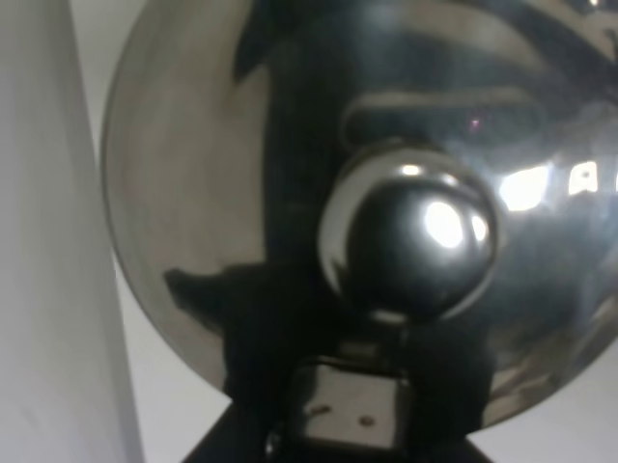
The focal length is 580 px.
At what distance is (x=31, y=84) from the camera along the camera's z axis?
296 millimetres

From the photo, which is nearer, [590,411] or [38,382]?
[590,411]

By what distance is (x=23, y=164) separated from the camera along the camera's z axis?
31.4cm

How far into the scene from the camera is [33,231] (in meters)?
0.33

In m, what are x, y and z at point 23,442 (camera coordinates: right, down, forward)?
(-0.172, 0.123, 0.351)

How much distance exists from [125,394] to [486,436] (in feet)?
0.71

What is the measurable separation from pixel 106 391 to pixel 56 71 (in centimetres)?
19.6

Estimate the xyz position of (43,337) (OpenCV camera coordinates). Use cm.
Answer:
(-15.8, 6.0, 34.8)

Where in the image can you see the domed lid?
(241, 164)

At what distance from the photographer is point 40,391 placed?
0.35 m

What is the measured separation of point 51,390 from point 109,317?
0.209 ft

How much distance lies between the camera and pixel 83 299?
13.62 inches

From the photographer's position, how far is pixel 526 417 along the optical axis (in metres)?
0.27

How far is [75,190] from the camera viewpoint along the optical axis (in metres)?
0.31

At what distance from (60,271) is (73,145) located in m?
0.08

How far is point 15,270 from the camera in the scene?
32.7 centimetres

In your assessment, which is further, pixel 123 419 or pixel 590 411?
pixel 123 419
